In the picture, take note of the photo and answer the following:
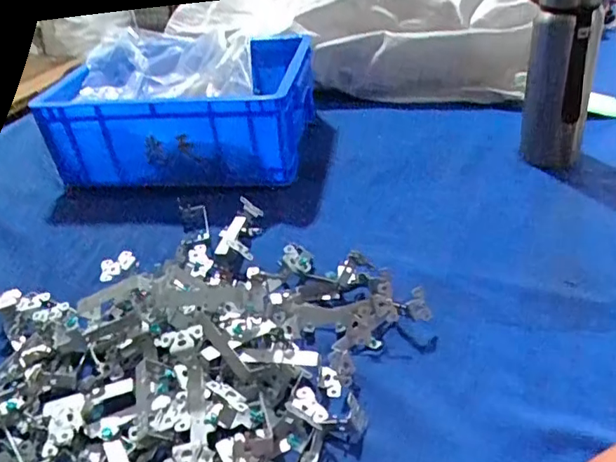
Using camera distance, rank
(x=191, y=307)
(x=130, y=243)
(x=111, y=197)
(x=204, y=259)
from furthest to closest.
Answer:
(x=111, y=197) > (x=130, y=243) > (x=204, y=259) > (x=191, y=307)

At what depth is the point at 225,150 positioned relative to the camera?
687 mm

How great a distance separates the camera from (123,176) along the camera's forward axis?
719mm

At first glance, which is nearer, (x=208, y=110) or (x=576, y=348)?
(x=576, y=348)

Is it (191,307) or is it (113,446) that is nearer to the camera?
(113,446)

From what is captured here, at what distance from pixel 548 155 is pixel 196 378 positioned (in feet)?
2.577

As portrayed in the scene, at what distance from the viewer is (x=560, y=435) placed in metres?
0.392

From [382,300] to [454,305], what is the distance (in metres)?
0.082

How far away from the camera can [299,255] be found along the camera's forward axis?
55.5 centimetres

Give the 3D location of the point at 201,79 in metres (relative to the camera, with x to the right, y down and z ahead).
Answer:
(-0.145, -0.206, 0.741)

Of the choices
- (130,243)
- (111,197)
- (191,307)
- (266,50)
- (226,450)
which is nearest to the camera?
(226,450)

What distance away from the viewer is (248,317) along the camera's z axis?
0.464 metres

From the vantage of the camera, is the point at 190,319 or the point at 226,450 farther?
the point at 190,319

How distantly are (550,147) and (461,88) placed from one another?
0.237m

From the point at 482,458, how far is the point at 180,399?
0.226m

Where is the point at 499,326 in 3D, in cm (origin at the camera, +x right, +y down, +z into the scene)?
(17.1, 8.5, 48.6)

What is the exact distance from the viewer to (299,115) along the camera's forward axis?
77.3 cm

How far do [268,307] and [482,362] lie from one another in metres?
0.186

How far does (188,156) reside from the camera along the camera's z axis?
70.2cm

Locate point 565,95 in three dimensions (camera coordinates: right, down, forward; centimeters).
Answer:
(37.3, -19.5, 78.8)

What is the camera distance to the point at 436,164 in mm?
980

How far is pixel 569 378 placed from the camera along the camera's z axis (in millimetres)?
431

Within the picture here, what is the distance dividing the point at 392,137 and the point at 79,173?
0.487 m
